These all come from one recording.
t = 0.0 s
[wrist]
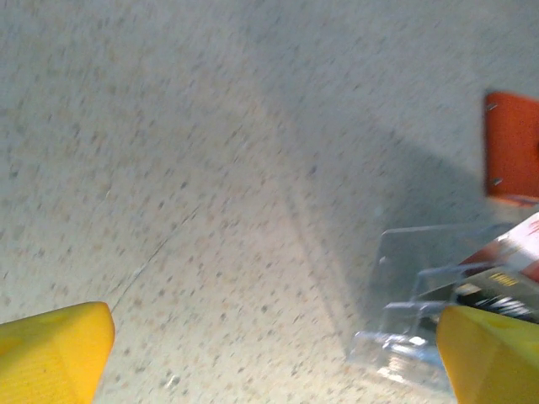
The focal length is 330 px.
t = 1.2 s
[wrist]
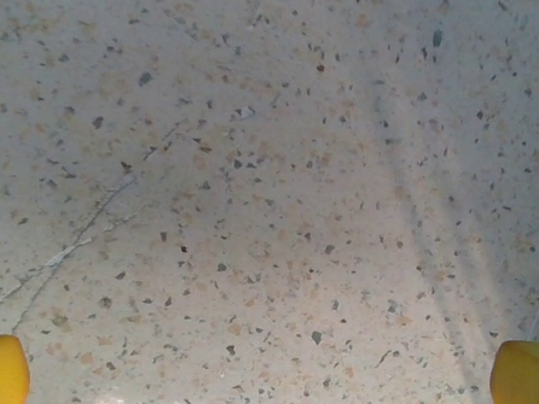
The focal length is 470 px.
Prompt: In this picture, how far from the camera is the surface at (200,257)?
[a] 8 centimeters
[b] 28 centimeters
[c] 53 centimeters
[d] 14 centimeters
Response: [d]

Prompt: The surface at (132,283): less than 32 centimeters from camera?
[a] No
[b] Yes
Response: [b]

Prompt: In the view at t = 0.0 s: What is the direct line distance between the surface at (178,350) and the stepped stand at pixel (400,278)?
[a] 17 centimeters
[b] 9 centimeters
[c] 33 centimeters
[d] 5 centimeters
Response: [a]

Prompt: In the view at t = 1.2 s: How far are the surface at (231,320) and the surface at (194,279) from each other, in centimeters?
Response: 2 centimeters

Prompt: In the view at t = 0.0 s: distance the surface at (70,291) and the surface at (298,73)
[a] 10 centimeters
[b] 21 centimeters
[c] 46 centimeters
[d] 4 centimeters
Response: [b]

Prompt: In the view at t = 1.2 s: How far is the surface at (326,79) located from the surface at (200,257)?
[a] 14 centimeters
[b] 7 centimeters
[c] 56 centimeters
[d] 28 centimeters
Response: [b]

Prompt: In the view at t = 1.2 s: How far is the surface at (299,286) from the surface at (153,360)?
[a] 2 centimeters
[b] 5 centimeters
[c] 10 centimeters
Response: [b]

